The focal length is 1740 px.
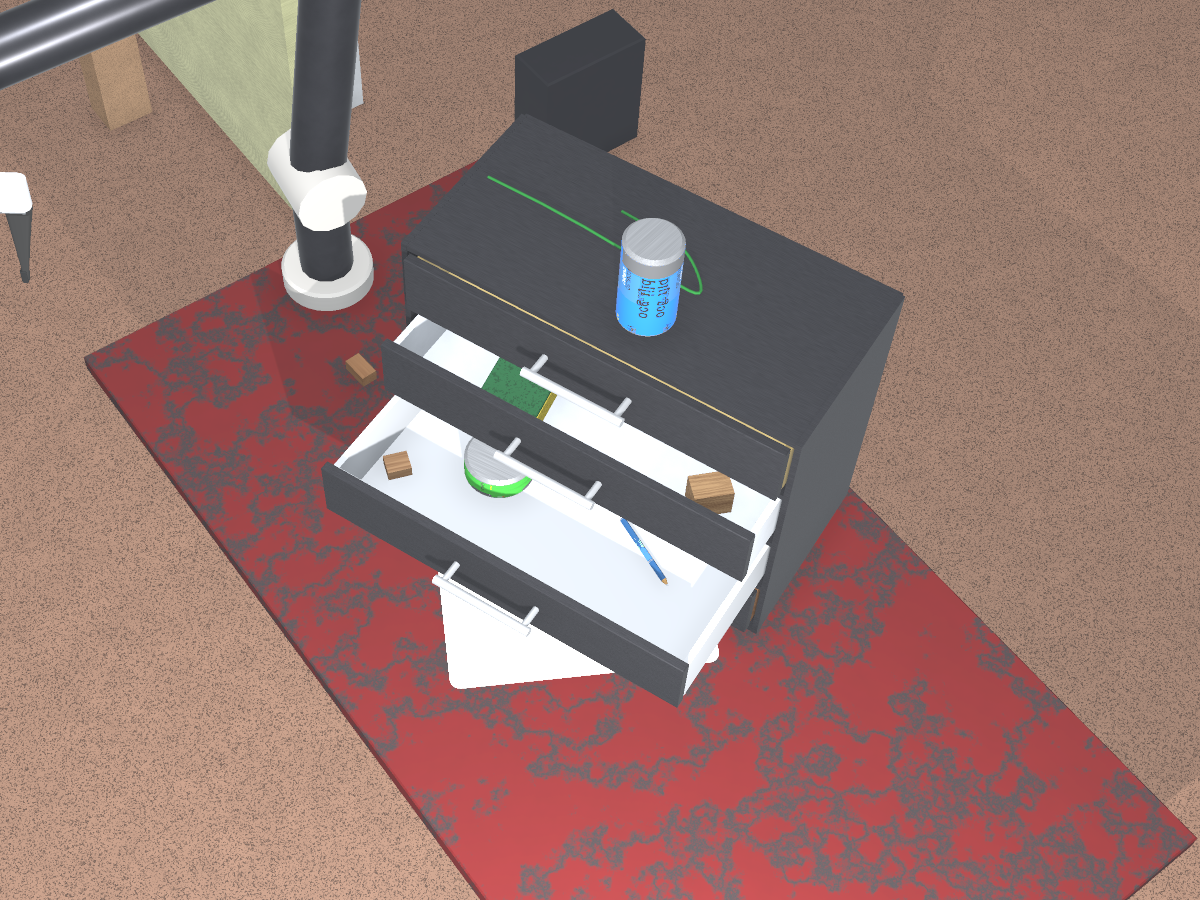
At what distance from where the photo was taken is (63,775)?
9.734 feet

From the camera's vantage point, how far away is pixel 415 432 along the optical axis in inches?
83.91

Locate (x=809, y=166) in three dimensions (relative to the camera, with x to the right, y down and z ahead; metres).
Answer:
(0.467, -0.632, 3.884)

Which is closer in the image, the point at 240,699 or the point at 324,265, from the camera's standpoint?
the point at 324,265

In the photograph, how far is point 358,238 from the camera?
2.409 m

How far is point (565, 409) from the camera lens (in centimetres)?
204.3

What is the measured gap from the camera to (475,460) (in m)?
2.069

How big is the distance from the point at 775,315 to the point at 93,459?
1863 mm

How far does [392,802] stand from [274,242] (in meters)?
1.303

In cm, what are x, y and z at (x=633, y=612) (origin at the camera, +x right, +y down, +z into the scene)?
(3.8, 18.7, 200.0)

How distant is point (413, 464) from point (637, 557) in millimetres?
297

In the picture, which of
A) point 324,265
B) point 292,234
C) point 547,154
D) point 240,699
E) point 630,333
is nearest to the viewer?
point 630,333

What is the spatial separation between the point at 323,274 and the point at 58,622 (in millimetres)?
1133

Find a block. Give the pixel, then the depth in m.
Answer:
(711, 491), 1.940 m

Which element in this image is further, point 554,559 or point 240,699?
point 240,699

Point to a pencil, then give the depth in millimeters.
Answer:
[643, 550], 2041 millimeters

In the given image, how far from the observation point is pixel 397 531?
2.003 m

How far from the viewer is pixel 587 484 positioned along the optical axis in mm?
1951

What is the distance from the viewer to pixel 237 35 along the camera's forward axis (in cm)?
347.5
